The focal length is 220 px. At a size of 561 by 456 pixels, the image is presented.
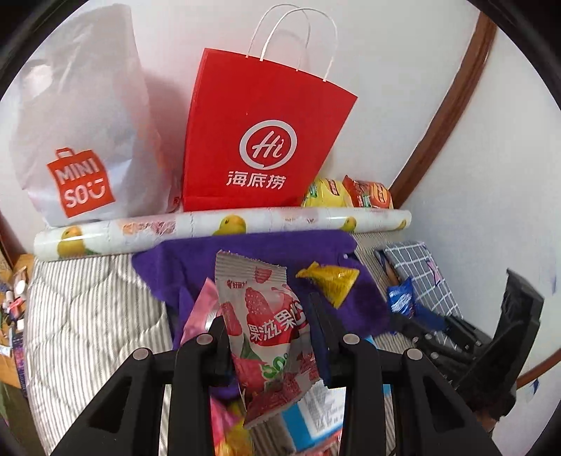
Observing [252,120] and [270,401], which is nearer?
[270,401]

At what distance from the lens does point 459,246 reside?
20.24 inches

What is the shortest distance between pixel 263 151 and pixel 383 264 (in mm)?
354

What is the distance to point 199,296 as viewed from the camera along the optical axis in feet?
0.804

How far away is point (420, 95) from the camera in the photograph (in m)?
0.402

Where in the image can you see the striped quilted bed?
(88,316)

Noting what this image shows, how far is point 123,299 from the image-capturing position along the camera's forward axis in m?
0.230

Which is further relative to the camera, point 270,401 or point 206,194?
point 206,194

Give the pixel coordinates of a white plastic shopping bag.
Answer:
(84,140)

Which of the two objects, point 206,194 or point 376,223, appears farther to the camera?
point 376,223

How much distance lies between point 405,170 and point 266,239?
0.609m

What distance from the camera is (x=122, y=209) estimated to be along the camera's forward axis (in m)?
0.236

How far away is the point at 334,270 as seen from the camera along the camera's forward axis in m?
0.319

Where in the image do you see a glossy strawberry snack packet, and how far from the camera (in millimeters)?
(270, 330), 83 millimeters

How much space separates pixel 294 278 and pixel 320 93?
0.927ft

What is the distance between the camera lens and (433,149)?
1.744 ft

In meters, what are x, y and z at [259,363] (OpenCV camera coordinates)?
(-0.007, 0.046, 0.074)

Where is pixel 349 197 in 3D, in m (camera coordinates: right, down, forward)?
(0.186, -0.118, 0.520)

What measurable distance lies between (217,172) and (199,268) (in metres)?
0.144

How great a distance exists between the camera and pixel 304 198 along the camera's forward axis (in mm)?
430
